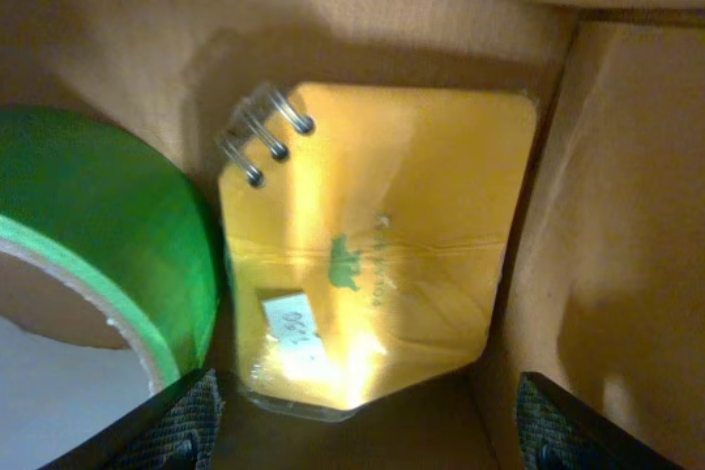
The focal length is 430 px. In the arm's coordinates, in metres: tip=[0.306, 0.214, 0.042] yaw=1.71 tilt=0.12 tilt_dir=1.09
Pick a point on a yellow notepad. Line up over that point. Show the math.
Yellow notepad: pixel (367, 233)
Spot straight below the gripper: (360, 328)
Error right in the picture ≈ 0.002 m
Error up in the picture ≈ 0.026 m
Picture right, in the arm's axes = (cos(yaw), sin(yaw)) = (cos(1.71), sin(1.71)) = (-0.139, 0.990)
Picture up, in the arm's axes = (-sin(yaw), cos(yaw)) = (-0.990, -0.139)
Move = error right × picture right + error up × picture up = 0.002 × (-0.139, 0.990) + 0.026 × (-0.990, -0.139) = (-0.026, -0.002) m
Target = tip + move = (0.306, 0.214) + (-0.026, -0.002) = (0.280, 0.212) m
Distance to move = √((-0.026)² + (-0.002)²) = 0.026 m
Lined up already (within 0.02 m)? 0.026 ≥ 0.02, so no
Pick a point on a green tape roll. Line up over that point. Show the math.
Green tape roll: pixel (77, 201)
Spot straight below the gripper: (360, 328)
Error right in the picture ≈ -0.056 m
Error up in the picture ≈ 0.043 m
Picture right, in the arm's axes = (cos(yaw), sin(yaw)) = (cos(1.71), sin(1.71)) = (-0.139, 0.990)
Picture up, in the arm's axes = (-sin(yaw), cos(yaw)) = (-0.990, -0.139)
Move = error right × picture right + error up × picture up = -0.056 × (-0.139, 0.990) + 0.043 × (-0.990, -0.139) = (-0.035, -0.061) m
Target = tip + move = (0.306, 0.214) + (-0.035, -0.061) = (0.271, 0.153) m
Distance to move = √((-0.035)² + (-0.061)²) = 0.070 m
Lined up already (within 0.02 m)? 0.070 ≥ 0.02, so no
